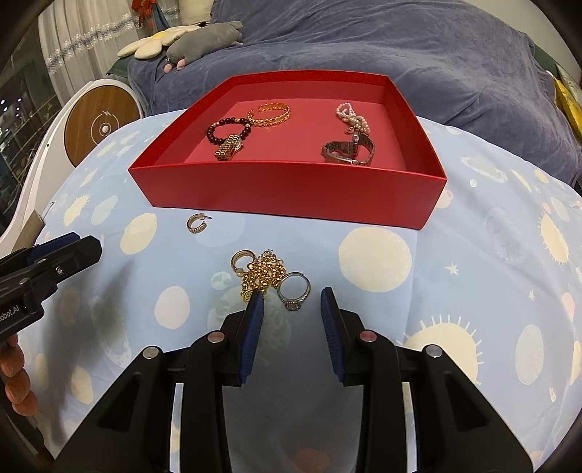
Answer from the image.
Seen from the camera, which is farther off, the surface at (306, 45) or the surface at (385, 276)? Answer in a sentence.
Answer: Of the surface at (306, 45) and the surface at (385, 276), the one with the larger depth is the surface at (306, 45).
Distance of the surface at (400, 360) from the lens? Answer in a sentence.
Answer: The surface at (400, 360) appears at a camera distance of 0.067 meters.
Camera distance of the surface at (278, 114)? Answer in a sentence.
Answer: The camera is separated from the surface at (278, 114) by 0.268 meters.
How far do you reckon the surface at (385, 276) is from the surface at (278, 114)? Answer in a sentence.
Answer: The estimated distance from the surface at (278, 114) to the surface at (385, 276) is 0.245 meters.
Range to the surface at (241, 303)? Answer in a sentence.
Answer: As far as I can tell, the surface at (241, 303) is 0.130 meters from the camera.
